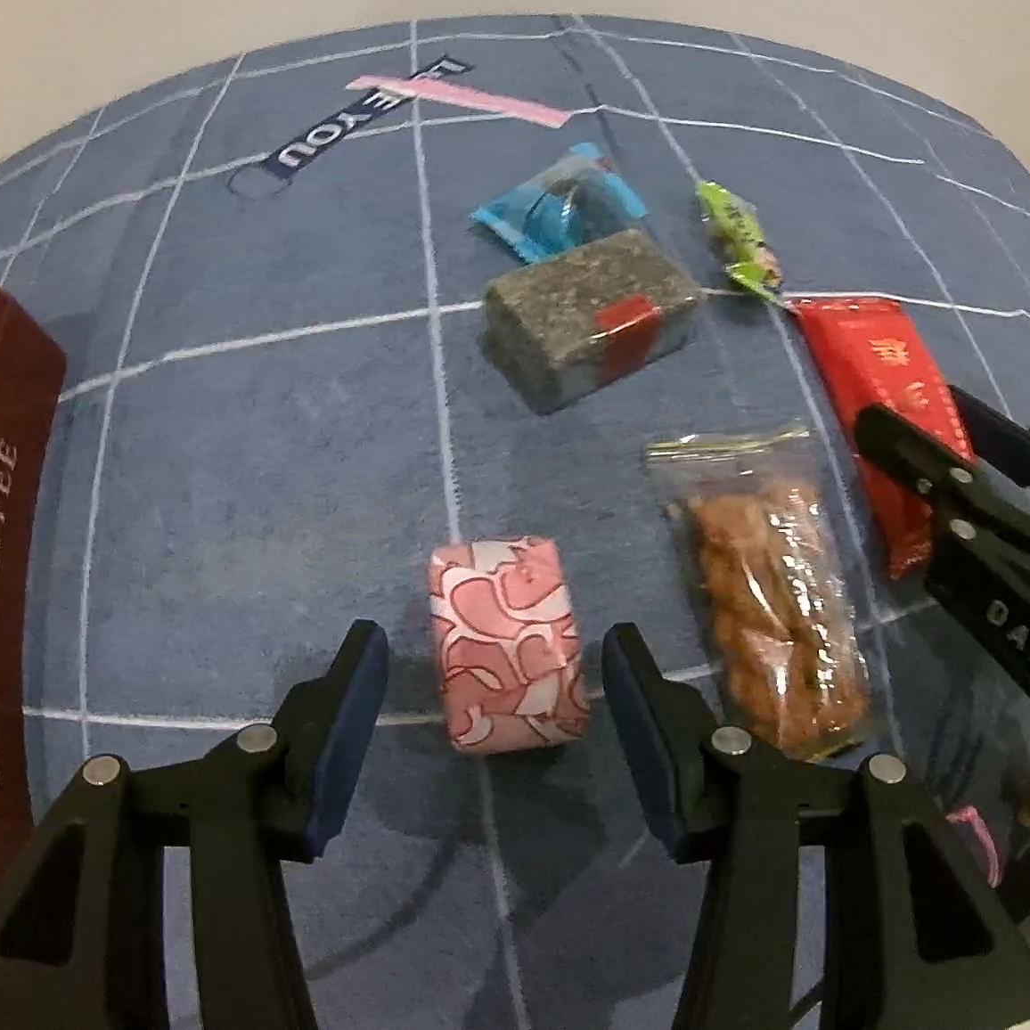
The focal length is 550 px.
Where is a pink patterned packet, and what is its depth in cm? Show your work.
Location: (507, 642)
Endpoints: (434, 654), (578, 635)
Apparent size = sqrt((578 - 434)^2 + (654 - 635)^2) = 145 px
True size ≈ 3.2 cm
Depth = focal length * true size / apparent size = 550 * 3.2 / 145 = 12.1 cm
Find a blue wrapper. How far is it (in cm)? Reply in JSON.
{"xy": [555, 200], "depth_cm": 16.9}
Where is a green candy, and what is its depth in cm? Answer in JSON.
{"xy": [739, 237], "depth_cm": 17.4}
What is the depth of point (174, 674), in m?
0.132
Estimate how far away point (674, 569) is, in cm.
14.4
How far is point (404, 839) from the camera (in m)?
0.117
